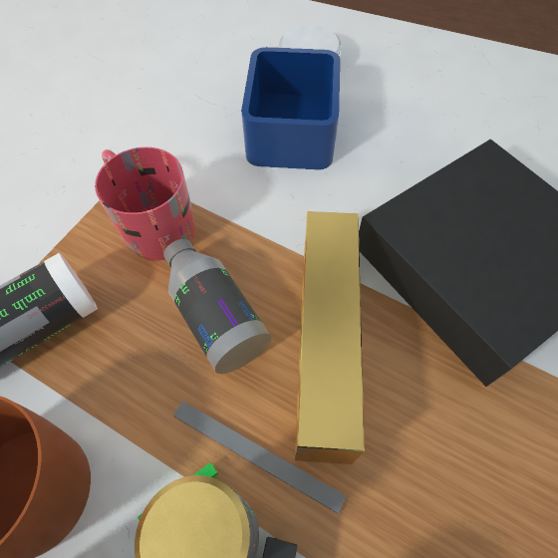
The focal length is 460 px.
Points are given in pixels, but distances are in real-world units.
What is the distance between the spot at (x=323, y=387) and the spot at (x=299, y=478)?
9 cm

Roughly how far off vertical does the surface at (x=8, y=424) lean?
4 deg

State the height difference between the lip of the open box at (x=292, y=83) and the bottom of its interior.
6 cm

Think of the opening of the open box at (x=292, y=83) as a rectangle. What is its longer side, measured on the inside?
11 cm

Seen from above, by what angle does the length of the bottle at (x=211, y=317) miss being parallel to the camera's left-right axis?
57 deg

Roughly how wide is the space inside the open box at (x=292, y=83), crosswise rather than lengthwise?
9 cm

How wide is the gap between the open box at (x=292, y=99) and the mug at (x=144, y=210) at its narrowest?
10 cm

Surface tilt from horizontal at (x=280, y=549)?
0 deg

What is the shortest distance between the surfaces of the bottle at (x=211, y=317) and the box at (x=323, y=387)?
3 cm

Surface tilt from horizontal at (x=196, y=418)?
0 deg

